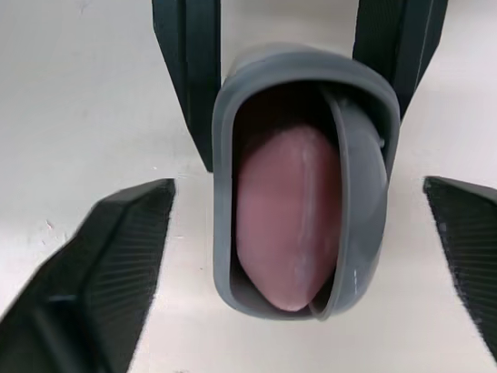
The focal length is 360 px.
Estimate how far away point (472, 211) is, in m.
0.079
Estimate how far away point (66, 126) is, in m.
0.137
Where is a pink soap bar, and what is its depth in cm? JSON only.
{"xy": [288, 186], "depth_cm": 6.8}
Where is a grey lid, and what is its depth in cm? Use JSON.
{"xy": [361, 99], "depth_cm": 7.8}
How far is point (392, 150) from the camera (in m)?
0.088
